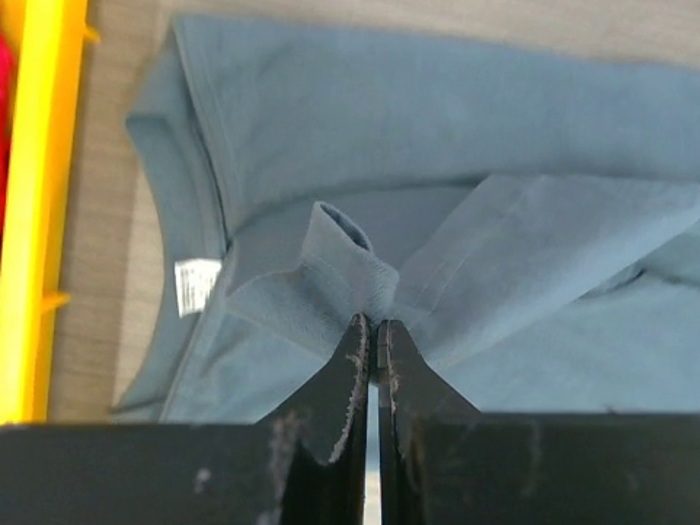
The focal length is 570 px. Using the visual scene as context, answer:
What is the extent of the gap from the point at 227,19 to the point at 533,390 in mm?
256

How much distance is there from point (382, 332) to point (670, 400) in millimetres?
275

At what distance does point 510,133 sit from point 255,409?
7.93 inches

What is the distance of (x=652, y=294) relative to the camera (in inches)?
12.41

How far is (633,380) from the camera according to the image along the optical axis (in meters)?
0.322

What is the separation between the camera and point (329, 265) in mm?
164

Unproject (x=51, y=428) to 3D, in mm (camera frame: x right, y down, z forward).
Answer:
(-18, 10, 35)

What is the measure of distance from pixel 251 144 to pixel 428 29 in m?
0.108

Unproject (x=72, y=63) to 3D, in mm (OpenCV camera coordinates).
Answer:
(-128, -92, 270)

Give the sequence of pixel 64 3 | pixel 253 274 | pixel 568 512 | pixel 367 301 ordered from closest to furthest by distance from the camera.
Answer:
pixel 568 512 → pixel 367 301 → pixel 64 3 → pixel 253 274

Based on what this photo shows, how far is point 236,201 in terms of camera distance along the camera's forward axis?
29.6 centimetres

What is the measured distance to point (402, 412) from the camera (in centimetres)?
8.4

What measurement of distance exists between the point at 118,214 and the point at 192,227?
0.037 m

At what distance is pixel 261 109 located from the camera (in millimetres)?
291

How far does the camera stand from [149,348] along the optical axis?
304 millimetres

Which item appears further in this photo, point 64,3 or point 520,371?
point 520,371

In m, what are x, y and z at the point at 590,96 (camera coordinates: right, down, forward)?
(0.130, -0.090, 0.298)

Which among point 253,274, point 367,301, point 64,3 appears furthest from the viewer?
point 253,274

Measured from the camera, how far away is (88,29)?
27.0 centimetres

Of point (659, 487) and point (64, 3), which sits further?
point (64, 3)

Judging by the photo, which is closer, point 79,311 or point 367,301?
point 367,301

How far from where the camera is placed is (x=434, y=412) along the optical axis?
0.084 metres

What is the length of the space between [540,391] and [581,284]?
0.083 m
